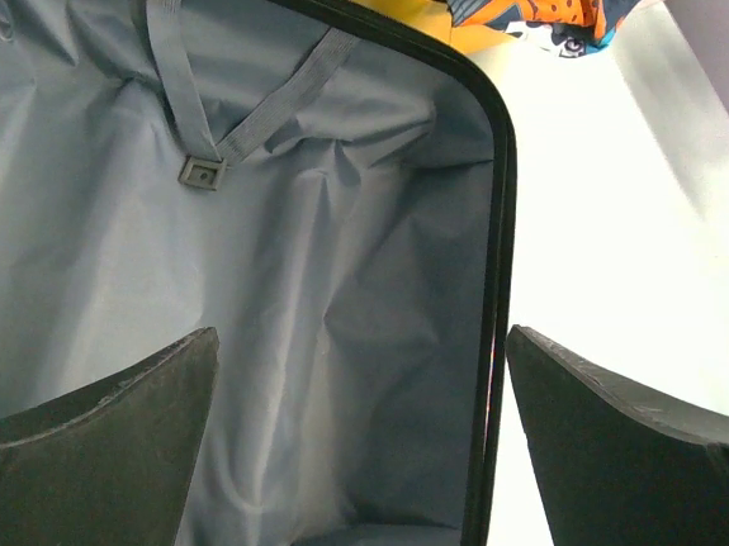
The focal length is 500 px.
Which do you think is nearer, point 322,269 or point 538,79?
point 322,269

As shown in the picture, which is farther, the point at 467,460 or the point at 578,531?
the point at 467,460

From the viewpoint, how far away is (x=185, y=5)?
0.35 m

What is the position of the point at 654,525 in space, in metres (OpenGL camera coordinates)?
(0.045, -0.039, -0.075)

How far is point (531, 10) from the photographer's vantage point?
1.275 feet

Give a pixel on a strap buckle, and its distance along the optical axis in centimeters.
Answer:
(202, 174), 38.9 centimeters

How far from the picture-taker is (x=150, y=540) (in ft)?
0.34

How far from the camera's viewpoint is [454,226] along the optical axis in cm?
38.9

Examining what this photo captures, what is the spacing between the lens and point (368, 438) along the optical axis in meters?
0.38

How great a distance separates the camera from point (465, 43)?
1.548 feet

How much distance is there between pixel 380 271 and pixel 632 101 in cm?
42.9

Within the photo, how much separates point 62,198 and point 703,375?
0.65m

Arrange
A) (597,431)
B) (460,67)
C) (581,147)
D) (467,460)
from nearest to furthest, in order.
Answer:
(597,431) → (467,460) → (460,67) → (581,147)

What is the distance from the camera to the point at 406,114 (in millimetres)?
415

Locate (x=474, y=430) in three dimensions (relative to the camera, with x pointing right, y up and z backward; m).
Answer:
(0.072, -0.103, -0.321)

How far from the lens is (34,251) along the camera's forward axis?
1.109ft

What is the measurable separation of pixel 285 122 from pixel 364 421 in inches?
9.56

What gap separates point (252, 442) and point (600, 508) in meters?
0.30
